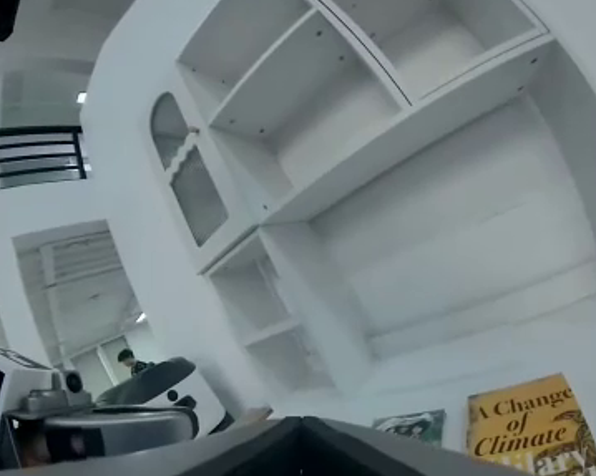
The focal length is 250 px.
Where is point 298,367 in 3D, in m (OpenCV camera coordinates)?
(-0.001, 0.464, 0.822)

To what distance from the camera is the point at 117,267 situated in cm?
286.8

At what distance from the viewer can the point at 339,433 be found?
0.07 metres

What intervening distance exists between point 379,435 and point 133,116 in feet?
6.17

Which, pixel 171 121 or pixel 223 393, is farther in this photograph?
pixel 223 393

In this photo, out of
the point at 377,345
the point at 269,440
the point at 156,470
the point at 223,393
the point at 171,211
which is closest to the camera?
the point at 156,470

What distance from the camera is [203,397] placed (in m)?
1.04

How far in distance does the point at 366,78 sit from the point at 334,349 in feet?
2.44

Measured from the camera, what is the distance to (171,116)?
2.469 feet

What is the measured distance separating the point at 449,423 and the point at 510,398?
0.371ft

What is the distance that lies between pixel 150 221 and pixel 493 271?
1.63 m

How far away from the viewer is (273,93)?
67.3cm

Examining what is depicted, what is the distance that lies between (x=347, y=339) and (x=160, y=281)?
126.5cm

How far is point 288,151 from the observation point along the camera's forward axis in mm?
832

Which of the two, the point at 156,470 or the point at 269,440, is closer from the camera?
the point at 156,470

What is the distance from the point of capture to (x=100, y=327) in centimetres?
422.5

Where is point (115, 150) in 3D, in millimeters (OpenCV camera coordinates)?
(-1295, -686, 1600)

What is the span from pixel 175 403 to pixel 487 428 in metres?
1.18

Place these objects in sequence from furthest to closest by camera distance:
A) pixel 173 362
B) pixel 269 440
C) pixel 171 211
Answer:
pixel 173 362, pixel 171 211, pixel 269 440

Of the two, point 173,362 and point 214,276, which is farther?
point 173,362

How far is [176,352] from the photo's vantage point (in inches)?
58.58

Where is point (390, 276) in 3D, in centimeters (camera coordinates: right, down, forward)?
(26.8, 10.4, 69.1)

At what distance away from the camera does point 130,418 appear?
0.11m
